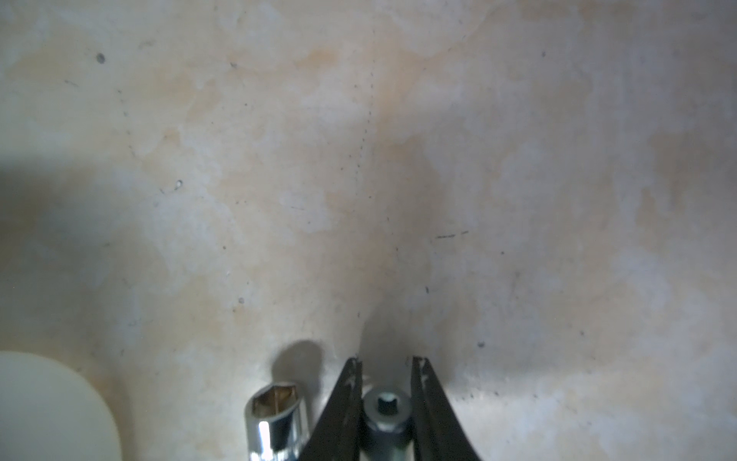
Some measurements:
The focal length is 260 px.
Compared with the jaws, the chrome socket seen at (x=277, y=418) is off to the left.
